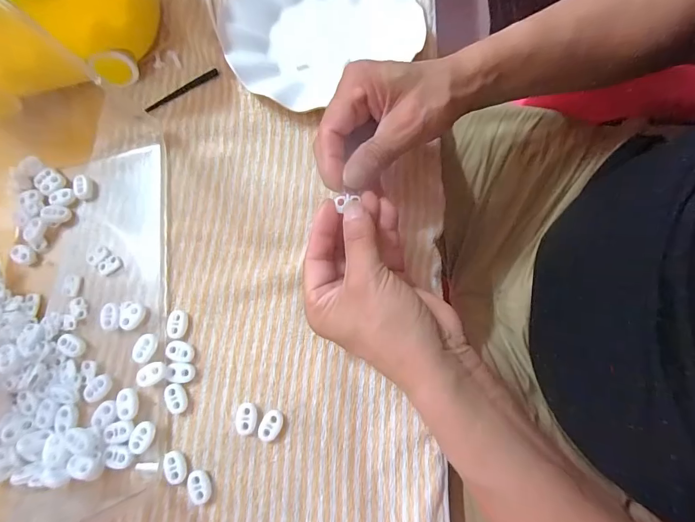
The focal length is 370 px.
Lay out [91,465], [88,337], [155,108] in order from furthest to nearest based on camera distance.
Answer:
1. [155,108]
2. [88,337]
3. [91,465]

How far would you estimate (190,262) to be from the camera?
12.50 inches

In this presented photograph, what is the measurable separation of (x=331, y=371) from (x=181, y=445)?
0.408 ft

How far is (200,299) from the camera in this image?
307mm

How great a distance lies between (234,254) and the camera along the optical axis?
0.317 m

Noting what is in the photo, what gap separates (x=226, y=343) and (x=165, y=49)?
28.8cm

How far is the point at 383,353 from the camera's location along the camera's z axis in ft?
0.702

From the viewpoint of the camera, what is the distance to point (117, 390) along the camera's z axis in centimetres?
28.6

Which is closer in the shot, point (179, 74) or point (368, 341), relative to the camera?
point (368, 341)

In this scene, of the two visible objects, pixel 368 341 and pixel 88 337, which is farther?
pixel 88 337

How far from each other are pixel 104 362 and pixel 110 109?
0.227 meters

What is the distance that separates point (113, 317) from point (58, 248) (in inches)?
3.48

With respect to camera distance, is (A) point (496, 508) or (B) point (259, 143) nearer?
(A) point (496, 508)

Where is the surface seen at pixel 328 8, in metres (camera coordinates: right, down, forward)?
(-0.019, -0.256, 0.378)

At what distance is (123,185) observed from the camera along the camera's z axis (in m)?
0.332

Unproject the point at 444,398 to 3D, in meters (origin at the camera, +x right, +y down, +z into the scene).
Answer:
(0.054, 0.077, 0.208)

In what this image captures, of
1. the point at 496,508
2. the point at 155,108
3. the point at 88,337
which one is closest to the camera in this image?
the point at 496,508

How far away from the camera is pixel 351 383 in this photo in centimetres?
29.1

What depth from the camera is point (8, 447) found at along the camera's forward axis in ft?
0.902

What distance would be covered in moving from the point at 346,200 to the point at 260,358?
0.466 feet

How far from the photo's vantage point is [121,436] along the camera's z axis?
274mm

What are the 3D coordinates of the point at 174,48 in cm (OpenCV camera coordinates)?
(-16.8, -20.6, 36.1)

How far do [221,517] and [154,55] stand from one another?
0.405 meters
